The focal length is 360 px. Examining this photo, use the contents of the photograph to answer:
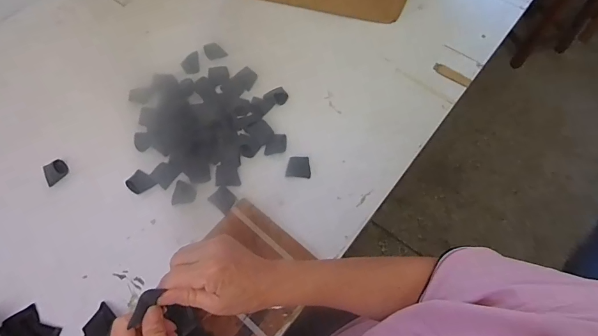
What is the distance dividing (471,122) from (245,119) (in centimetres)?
124.0

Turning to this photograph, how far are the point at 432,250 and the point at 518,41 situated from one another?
41.18 inches

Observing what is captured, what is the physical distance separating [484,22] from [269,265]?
74.6 cm

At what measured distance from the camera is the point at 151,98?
0.688 m

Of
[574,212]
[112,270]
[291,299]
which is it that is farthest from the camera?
[574,212]

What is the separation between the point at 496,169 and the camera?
60.09 inches

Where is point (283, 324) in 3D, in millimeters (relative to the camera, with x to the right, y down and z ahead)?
(-23, 230, 536)

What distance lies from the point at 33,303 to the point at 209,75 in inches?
18.71

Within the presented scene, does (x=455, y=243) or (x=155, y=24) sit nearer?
(x=155, y=24)

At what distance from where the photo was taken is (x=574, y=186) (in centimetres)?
147.7

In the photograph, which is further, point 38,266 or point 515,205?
point 515,205

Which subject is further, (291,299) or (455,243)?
(455,243)

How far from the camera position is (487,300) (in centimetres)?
27.7

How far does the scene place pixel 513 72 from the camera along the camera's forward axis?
1.604m

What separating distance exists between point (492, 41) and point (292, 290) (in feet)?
2.295

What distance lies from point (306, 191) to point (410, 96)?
285 millimetres

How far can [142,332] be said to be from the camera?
344 mm

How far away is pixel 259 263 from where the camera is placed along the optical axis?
362 millimetres

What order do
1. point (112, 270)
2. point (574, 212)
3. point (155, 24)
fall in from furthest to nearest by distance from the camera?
point (574, 212) → point (155, 24) → point (112, 270)

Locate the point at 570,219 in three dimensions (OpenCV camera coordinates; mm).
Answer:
(989, 188, 1330)

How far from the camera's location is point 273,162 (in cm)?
64.0

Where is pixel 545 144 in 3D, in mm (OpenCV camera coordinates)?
(1019, -99, 1506)

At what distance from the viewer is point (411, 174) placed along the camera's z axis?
56.68 inches
